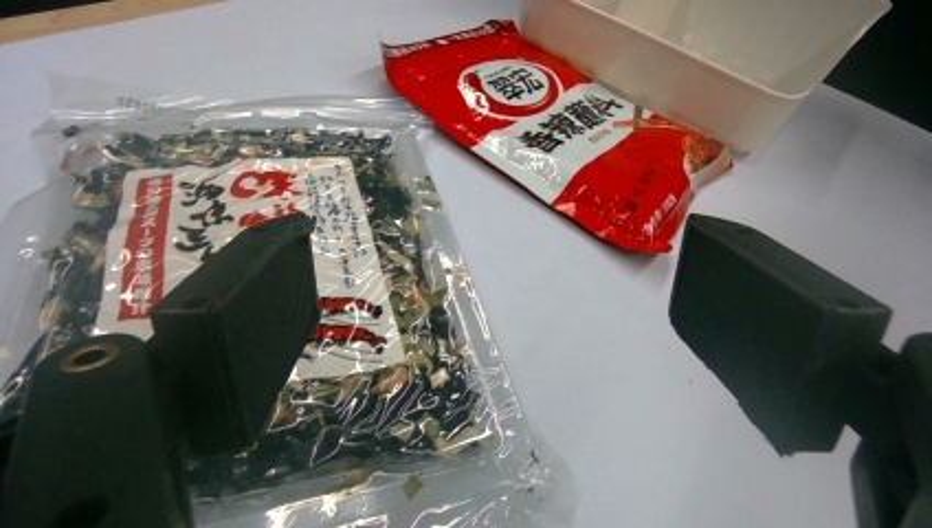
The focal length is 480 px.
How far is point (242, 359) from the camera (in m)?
0.07
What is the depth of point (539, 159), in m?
0.28
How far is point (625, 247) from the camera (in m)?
0.25
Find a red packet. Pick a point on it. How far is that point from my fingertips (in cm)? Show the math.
Where the fingertips would meet: pixel (486, 242), depth: about 10.8 cm
Red packet: pixel (603, 159), depth: about 28.1 cm
Forward = object depth - fingertip depth = 28.1 - 10.8 = 17.3 cm
Right of the fingertips: about 7.7 cm
Down from the fingertips: about -5.7 cm
Straight-line distance = sqrt(forward^2 + right^2 + down^2) = sqrt(17.3^2 + 7.7^2 + (-5.7)^2) = 19.8 cm
